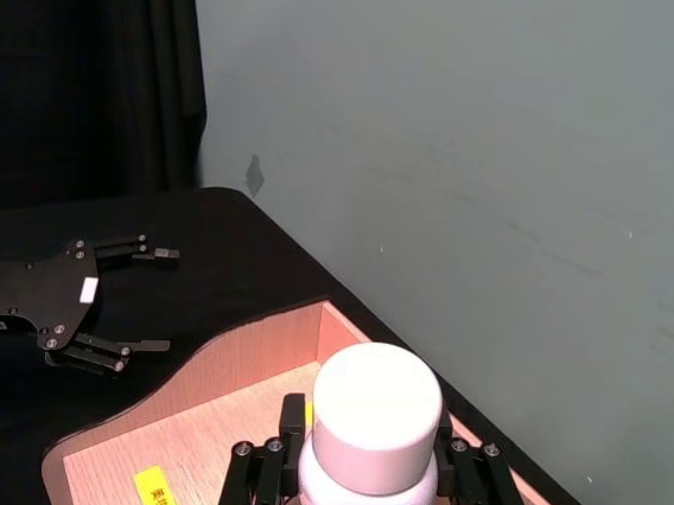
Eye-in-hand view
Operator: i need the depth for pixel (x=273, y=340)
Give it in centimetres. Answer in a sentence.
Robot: It's about 31.7 cm away.
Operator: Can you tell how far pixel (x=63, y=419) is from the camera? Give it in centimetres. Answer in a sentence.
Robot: It's roughly 38.2 cm from the lens.
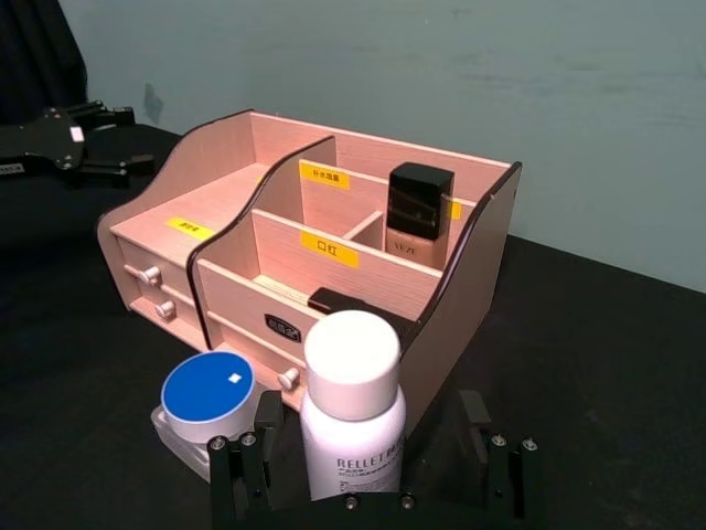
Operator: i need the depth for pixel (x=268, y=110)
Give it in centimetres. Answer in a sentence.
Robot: It's about 66.4 cm away.
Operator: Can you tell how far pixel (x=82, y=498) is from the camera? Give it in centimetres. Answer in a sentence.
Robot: It's roughly 25.9 cm from the lens.
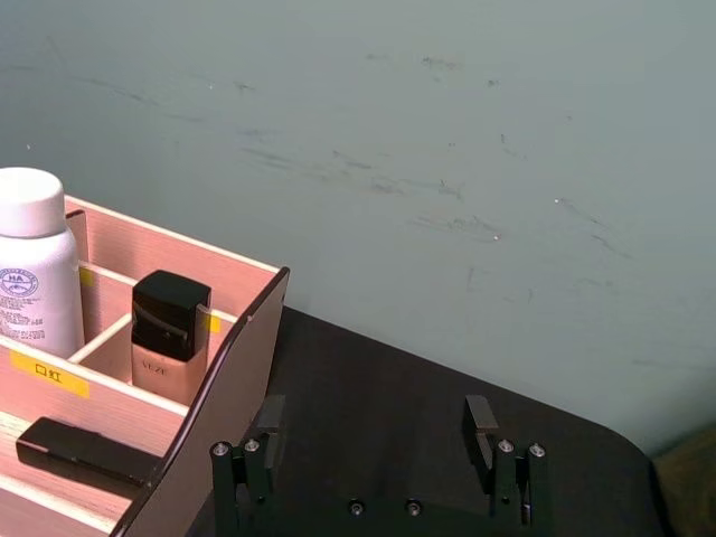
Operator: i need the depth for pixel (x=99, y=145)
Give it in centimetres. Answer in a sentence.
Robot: It's about 50.5 cm away.
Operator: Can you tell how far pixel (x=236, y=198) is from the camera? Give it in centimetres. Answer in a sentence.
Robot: It's roughly 48.6 cm from the lens.
